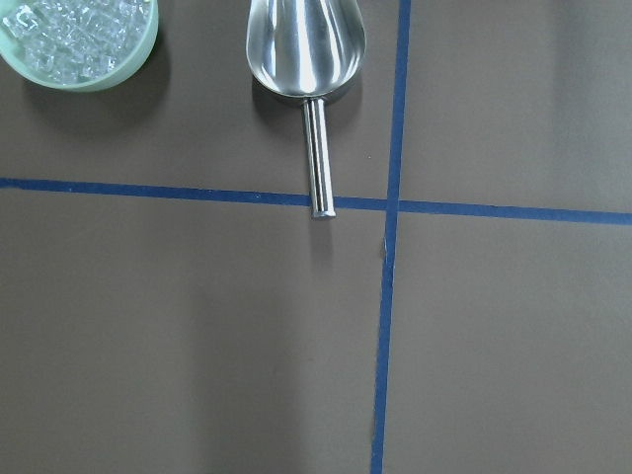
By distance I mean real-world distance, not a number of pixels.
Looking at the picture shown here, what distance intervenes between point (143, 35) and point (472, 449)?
433 mm

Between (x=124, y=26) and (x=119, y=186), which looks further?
(x=119, y=186)

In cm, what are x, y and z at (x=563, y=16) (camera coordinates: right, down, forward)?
(21.6, -19.2, 39.9)

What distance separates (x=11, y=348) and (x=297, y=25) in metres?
0.38

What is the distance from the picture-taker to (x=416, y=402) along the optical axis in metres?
0.39

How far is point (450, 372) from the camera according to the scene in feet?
1.29

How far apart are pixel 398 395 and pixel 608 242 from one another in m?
0.22

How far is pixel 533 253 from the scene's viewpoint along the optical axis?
1.291 ft

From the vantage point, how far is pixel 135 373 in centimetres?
40.3

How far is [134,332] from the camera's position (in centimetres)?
40.4

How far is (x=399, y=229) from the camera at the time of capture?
0.40m

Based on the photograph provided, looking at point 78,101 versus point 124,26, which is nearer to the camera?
point 124,26

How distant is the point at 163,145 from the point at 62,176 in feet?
0.31

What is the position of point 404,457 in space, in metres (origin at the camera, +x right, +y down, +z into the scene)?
(0.075, 0.191, 0.392)

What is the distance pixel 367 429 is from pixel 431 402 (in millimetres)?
59

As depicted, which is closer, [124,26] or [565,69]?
[124,26]

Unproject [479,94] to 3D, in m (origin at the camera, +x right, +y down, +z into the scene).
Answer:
(0.142, -0.124, 0.399)

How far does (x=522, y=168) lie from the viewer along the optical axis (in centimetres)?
39.6

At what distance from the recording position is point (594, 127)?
39.5 cm

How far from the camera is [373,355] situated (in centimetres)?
39.6

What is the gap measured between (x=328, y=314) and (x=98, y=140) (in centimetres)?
25.8
